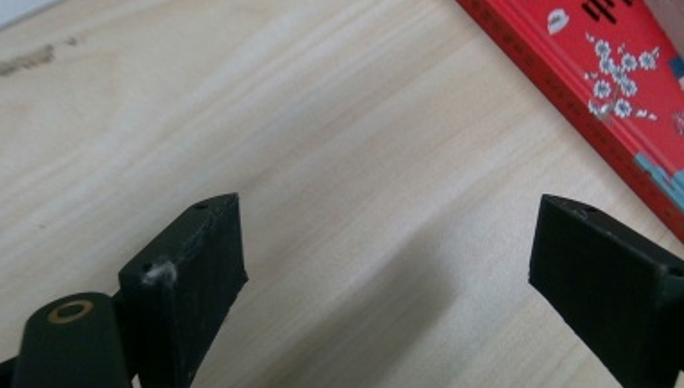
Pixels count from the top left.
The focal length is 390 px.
Operator: How far does point x=126, y=115 lie from the point of view of this shot? No need to be exact.
Robot: 0.12 meters.
Operator: How far does point x=74, y=290 lie from the point of view of this shot? No need to be exact.
Robot: 0.11 meters.
Operator: How far does the red book at x=636, y=90 lie from the point of view of this shot? No need to be exact.
Robot: 0.14 meters.
Operator: How far does point x=390, y=133 lie from the point of view of this shot? No need to be exact.
Robot: 0.13 meters.
